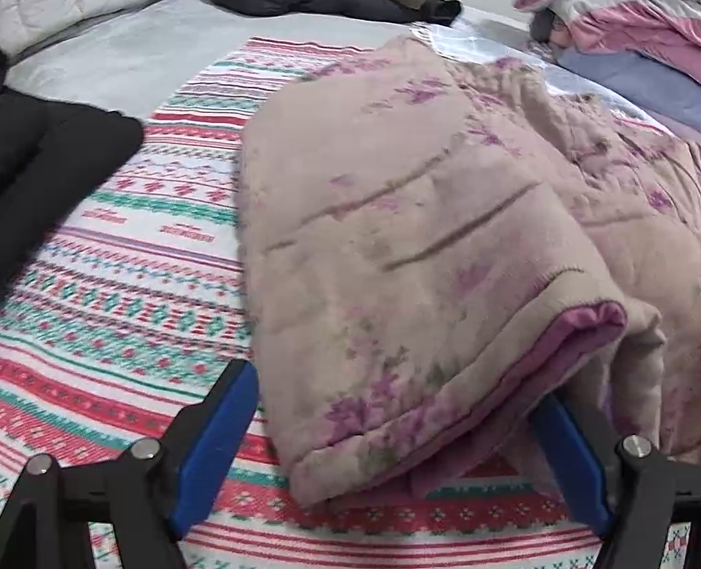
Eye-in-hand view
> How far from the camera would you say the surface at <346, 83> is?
roughly 33.5 centimeters
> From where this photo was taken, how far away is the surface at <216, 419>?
roughly 8.4 centimeters
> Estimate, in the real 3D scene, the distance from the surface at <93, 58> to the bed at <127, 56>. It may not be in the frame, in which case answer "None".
roughly 6.5 centimeters
